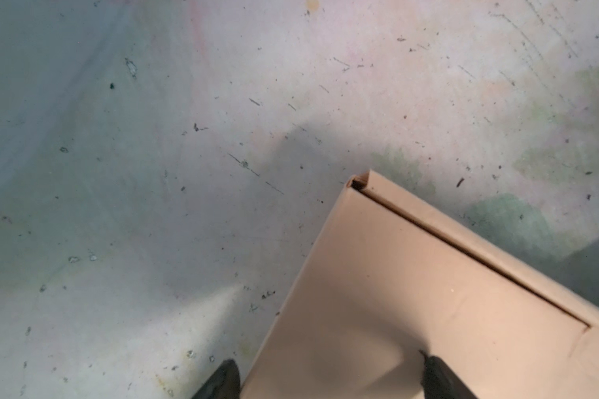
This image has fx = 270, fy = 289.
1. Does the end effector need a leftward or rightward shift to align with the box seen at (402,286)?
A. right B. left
A
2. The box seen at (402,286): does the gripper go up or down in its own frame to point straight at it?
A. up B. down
A
